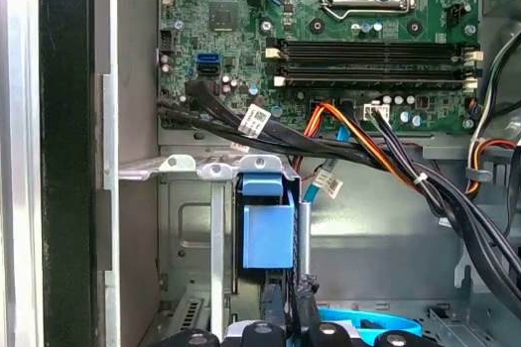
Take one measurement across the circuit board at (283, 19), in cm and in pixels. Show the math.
Actual size ≈ 24.5 cm
Endpoints: (159, 19), (476, 19)
Apparent size = 476 − 159 = 317 px
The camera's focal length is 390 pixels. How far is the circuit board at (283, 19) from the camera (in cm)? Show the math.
Depth = focal length × actual size ÷ apparent size = 390 × 24.5 ÷ 317 = 30.1 cm
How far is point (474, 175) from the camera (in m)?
0.282
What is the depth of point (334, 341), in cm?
10.5
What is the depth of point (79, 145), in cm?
14.4
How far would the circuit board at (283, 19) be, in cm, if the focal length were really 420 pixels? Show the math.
Depth = focal length × actual size ÷ apparent size = 420 × 24.5 ÷ 317 = 32.5 cm
